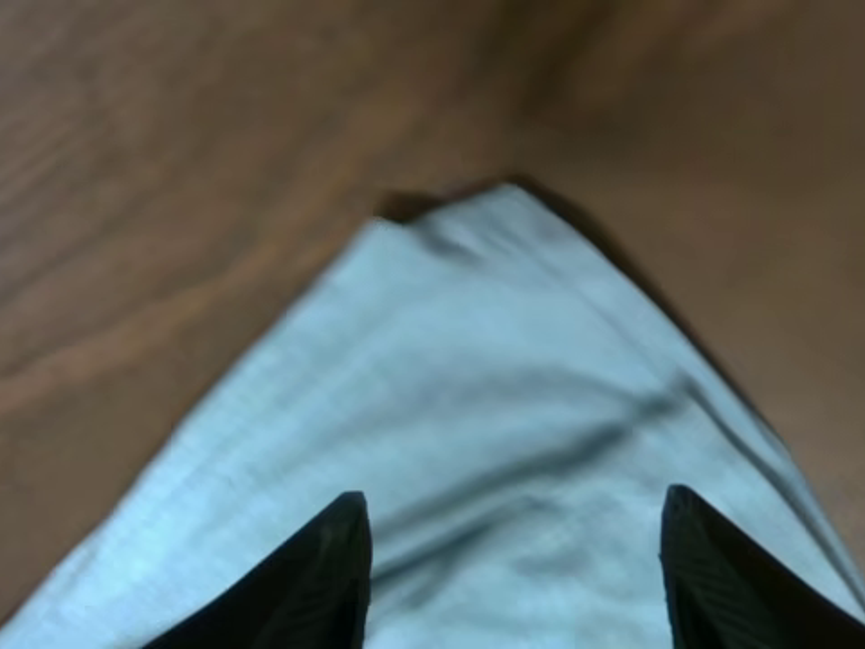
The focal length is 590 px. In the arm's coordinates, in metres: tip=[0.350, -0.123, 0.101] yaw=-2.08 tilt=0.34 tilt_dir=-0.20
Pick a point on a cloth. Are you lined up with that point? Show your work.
Cloth: pixel (474, 384)
Where the gripper would land: (547, 387)
Offset right in the image: about -0.026 m
Offset up in the image: about 0.001 m
Image right, in the arm's axes = (cos(yaw), sin(yaw)) = (cos(-2.08), sin(-2.08)) = (-0.487, -0.873)
Image up, in the arm's axes = (-sin(yaw), cos(yaw)) = (0.873, -0.487)
Move = offset right * image right + offset up * image up = -0.026 * (-0.487, -0.873) + 0.001 * (0.873, -0.487) = (0.014, 0.022) m
Goal = tip + move = (0.350, -0.123) + (0.014, 0.022) = (0.364, -0.101) m
Distance to move = sqrt(0.014^2 + 0.022^2) = 0.026 m
Lined up (within 0.02 m)? 0.026 >= 0.02, so no
